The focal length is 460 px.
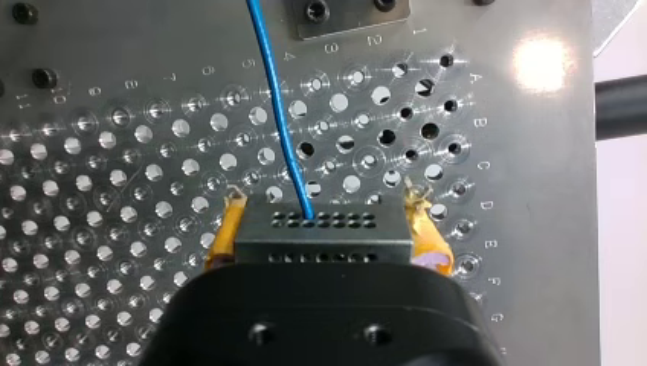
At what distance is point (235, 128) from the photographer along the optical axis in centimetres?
22.7

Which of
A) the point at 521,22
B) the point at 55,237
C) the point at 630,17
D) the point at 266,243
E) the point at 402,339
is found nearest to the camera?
the point at 402,339

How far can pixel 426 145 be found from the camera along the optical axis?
21.9cm

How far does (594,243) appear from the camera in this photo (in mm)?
221

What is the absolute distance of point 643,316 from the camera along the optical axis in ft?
0.87

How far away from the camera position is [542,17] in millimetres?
199

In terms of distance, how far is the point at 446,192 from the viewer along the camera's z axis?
0.22 metres

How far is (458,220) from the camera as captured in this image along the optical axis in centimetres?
22.6

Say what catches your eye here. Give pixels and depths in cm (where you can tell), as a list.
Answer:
- blue cable [276,115]
- black connector [321,231]: 11.4 cm

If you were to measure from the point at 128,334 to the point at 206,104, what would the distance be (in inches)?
5.62

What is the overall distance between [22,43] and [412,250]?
0.23m

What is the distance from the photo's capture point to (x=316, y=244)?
0.11 metres

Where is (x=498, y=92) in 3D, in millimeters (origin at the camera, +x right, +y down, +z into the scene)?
(80, -44, 209)

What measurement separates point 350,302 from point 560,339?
8.02 inches

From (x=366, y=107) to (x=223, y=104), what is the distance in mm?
70

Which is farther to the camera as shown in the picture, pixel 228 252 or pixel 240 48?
pixel 240 48

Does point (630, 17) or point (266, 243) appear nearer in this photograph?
point (266, 243)

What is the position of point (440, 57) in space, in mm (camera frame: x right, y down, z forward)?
(54, -60, 208)
